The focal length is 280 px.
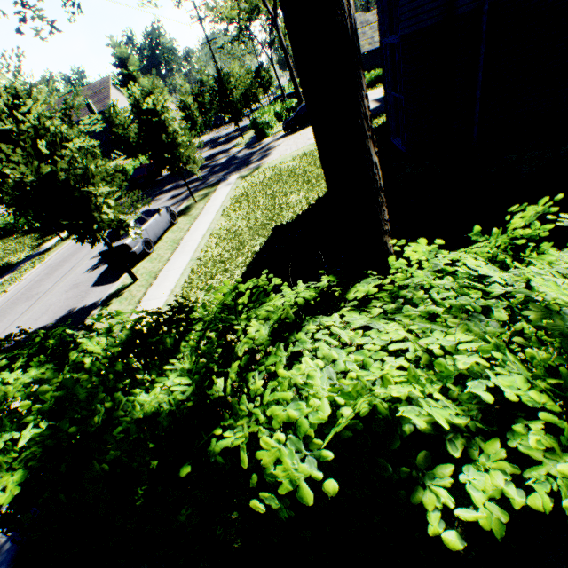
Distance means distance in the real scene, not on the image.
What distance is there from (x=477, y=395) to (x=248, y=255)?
8927 millimetres

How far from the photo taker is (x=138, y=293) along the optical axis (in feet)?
34.6

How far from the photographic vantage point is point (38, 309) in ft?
41.0

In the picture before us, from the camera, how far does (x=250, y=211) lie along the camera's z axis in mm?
13609

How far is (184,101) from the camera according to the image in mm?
43219

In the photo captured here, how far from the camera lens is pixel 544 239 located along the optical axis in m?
5.57

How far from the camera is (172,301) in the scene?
31.0 feet

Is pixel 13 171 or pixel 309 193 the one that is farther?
pixel 309 193

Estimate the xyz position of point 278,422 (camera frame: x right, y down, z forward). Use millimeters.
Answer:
(-34, 805, 1657)

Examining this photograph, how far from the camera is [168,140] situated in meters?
14.8

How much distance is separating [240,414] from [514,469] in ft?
5.12

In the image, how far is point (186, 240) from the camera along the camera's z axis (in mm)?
13188

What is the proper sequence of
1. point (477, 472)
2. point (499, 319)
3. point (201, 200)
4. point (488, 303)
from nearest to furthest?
point (477, 472)
point (499, 319)
point (488, 303)
point (201, 200)

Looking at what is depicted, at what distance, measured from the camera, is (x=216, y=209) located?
15.6 meters

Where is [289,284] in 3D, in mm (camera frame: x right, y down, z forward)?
(155, 12, 7625)

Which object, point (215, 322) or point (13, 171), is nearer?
point (215, 322)

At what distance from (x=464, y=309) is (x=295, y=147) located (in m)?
19.5

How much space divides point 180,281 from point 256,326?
8.09m

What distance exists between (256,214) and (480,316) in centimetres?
1198

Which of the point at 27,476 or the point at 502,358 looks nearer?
the point at 502,358

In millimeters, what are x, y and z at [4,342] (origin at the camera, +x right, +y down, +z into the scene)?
(-4204, 876, 4277)

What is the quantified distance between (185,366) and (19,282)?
1965 cm

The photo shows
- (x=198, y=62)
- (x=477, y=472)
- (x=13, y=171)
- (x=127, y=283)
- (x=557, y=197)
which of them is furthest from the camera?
(x=198, y=62)
